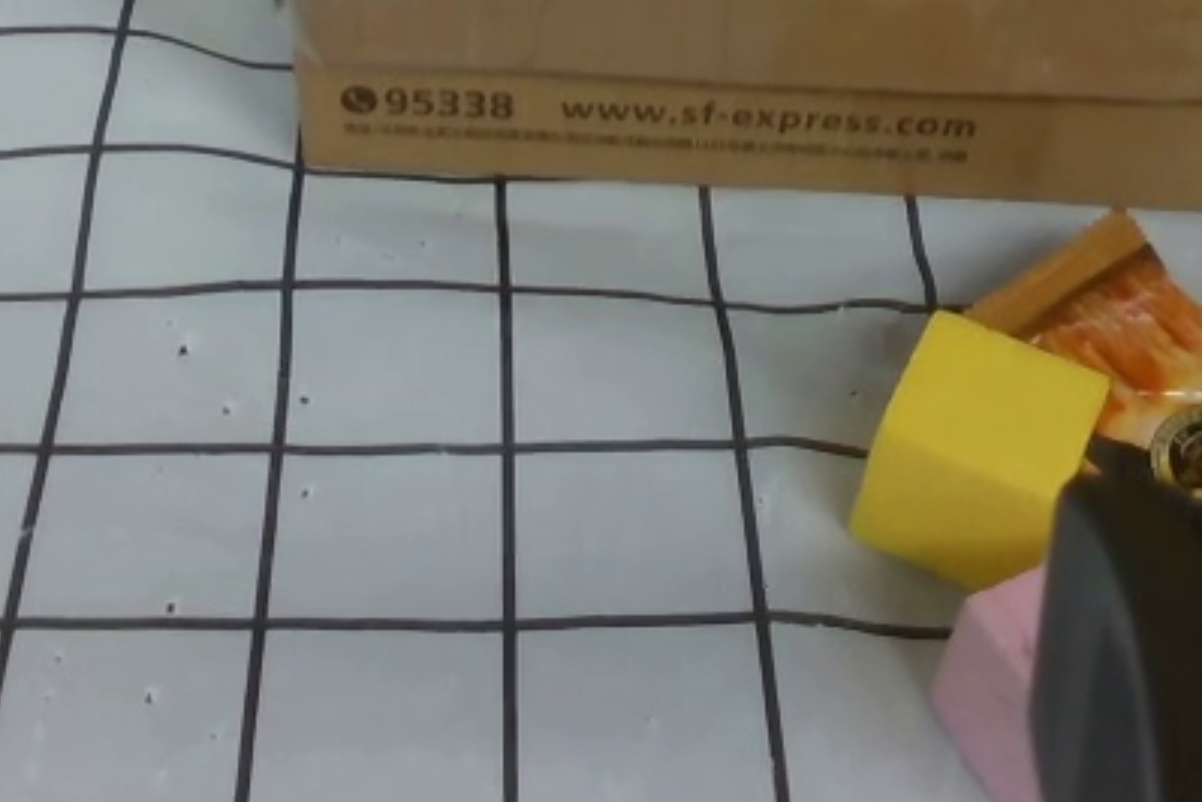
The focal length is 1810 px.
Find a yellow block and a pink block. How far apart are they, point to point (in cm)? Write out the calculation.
Yellow block: at (989, 420), depth: about 34.8 cm
Pink block: at (983, 679), depth: about 32.4 cm
Offset in the image plane: about 4.3 cm
Depth offset = 34.8 - 32.4 = 2.4 cm
Distance = sqrt(offset in the image plane^2 + depth offset^2) = sqrt(4.3^2 + 2.4^2) = 4.9 cm
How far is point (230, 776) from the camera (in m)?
0.34
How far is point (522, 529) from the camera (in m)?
0.37
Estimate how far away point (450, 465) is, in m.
0.38
